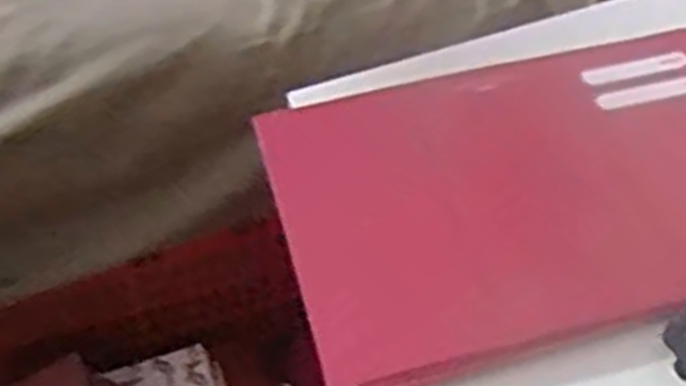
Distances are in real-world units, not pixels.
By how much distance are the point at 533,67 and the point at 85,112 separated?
1.066ft

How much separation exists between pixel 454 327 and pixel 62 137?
14.24 inches

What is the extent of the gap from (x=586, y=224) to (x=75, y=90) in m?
0.390

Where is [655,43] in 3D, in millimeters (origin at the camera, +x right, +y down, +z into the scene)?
(185, -89, 569)

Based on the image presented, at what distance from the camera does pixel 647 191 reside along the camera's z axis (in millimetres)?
507

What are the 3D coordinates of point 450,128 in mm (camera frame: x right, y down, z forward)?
(59, -35, 532)

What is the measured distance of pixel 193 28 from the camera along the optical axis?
73.3 cm

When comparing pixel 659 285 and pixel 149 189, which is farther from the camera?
pixel 149 189

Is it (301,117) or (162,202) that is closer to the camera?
(301,117)

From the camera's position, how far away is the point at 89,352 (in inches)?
35.18

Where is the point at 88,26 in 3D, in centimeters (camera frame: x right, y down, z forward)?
(-19.0, -12.4, 74.3)

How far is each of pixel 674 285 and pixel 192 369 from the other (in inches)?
20.86

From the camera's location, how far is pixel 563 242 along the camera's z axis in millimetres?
487

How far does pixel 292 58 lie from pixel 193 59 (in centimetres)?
7.5

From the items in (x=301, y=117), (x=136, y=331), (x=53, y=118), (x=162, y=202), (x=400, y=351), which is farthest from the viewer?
(x=136, y=331)

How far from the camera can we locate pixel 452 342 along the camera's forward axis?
0.453m

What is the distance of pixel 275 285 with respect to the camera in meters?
0.940

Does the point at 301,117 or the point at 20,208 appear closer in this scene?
the point at 301,117

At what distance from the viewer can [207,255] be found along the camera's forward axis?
2.815 ft

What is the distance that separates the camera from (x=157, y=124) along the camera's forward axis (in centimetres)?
72.8

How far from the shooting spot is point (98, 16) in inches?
29.78

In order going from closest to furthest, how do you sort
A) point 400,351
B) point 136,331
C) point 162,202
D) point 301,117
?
point 400,351
point 301,117
point 162,202
point 136,331
